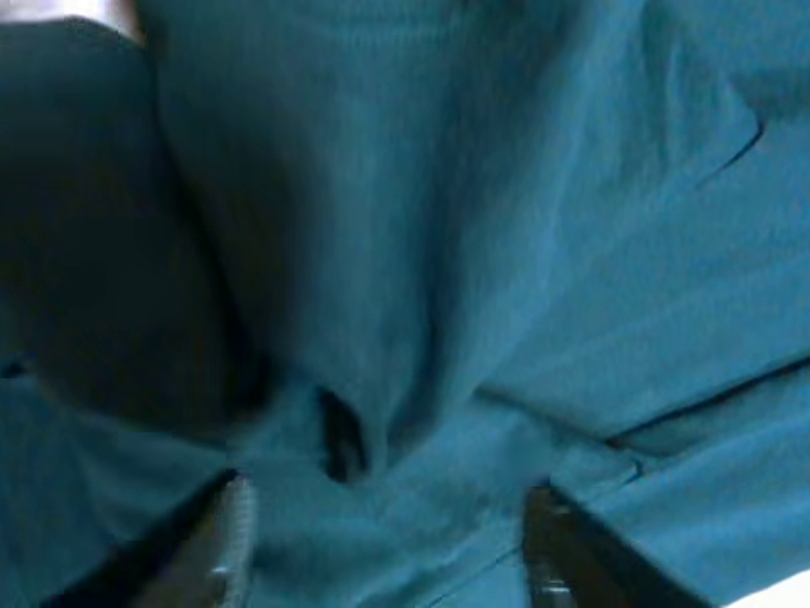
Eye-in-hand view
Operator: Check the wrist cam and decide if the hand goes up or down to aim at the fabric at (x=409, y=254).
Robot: Up from the camera's view.
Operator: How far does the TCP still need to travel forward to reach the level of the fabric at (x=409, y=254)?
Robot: Around 7.1 cm to go.
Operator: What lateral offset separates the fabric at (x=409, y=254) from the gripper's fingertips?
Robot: Something like 0.6 cm to the right.
